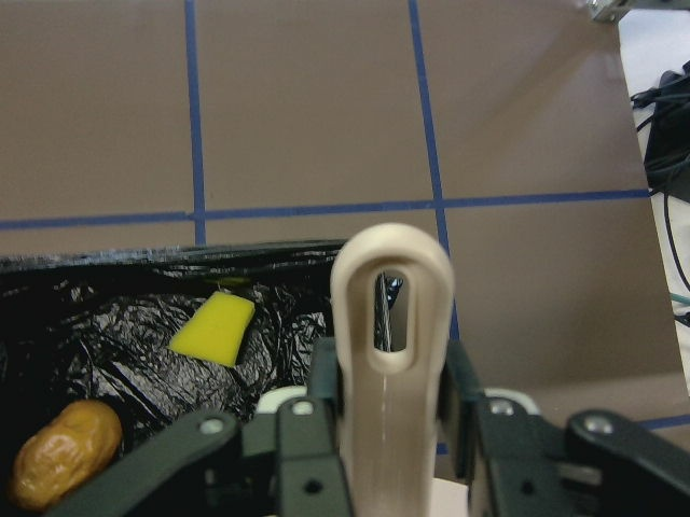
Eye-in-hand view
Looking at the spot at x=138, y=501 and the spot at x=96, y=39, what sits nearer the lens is the spot at x=138, y=501.
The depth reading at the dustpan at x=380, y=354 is 0.142m.
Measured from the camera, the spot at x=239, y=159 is 0.501m away.
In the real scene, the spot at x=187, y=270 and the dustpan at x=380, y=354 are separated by 0.286m, point to point.
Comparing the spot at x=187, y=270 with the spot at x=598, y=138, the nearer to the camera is the spot at x=187, y=270.
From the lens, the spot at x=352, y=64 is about 0.539m away.
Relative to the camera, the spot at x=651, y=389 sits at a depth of 0.499m.
